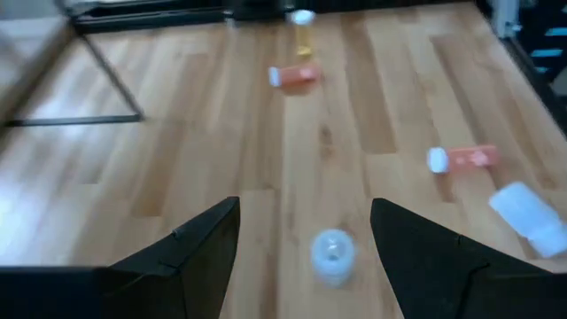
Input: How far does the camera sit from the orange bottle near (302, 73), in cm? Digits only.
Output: 41
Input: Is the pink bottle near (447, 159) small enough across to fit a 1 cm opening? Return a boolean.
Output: false
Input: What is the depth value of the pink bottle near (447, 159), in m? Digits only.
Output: 0.30
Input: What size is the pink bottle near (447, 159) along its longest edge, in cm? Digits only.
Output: 8
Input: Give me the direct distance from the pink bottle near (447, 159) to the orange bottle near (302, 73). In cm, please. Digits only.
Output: 22
